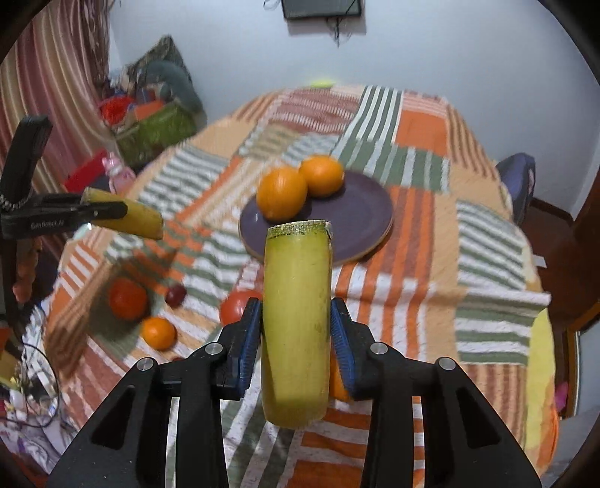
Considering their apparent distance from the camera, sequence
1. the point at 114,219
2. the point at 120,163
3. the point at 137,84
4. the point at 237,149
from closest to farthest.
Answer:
the point at 114,219 → the point at 237,149 → the point at 120,163 → the point at 137,84

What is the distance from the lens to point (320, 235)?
11.5 cm

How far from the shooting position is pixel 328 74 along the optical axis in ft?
3.30

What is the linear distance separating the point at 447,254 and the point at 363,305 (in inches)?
4.70

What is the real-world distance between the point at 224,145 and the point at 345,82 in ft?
3.25

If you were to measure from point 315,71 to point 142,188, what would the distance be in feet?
3.79

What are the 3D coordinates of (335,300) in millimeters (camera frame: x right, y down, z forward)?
(22, 26, 115)

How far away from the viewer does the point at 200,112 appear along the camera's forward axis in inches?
53.91

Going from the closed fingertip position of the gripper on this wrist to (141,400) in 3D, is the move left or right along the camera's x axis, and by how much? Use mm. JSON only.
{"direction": "left", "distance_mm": 47}

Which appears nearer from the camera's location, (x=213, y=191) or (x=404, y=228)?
(x=404, y=228)

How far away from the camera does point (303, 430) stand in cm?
12.7

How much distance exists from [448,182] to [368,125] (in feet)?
0.70

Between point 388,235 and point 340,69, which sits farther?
point 340,69

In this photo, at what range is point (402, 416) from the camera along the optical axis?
46mm

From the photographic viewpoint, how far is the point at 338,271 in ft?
0.72

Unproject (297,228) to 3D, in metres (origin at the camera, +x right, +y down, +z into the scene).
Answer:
(0.002, -0.010, 0.113)

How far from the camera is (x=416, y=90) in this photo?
899 millimetres

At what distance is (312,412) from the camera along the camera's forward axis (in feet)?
0.31

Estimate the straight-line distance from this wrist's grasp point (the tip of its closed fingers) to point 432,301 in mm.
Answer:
141

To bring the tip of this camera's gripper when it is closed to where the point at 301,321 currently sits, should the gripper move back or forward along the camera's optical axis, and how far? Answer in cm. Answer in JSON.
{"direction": "back", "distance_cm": 2.6}

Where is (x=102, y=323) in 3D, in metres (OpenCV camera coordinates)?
(-0.235, 0.092, 0.202)

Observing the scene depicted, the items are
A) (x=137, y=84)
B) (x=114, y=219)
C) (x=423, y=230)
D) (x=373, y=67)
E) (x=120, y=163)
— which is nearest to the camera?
(x=114, y=219)

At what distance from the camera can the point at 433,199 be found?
0.28 m

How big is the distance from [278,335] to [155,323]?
15.6cm

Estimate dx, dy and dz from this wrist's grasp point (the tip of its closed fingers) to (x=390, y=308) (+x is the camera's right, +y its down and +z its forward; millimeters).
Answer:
(91, 20, 72)

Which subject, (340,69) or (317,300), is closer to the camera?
(317,300)

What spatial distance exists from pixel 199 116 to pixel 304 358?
1811mm
